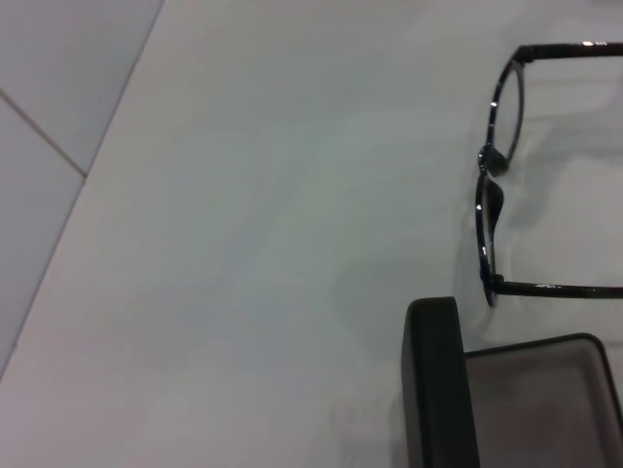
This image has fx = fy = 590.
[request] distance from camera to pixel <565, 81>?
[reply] 35.2 cm
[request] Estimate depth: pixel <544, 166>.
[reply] 32.4 cm
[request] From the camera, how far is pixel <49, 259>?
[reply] 42.8 cm
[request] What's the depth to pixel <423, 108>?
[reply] 38.3 cm
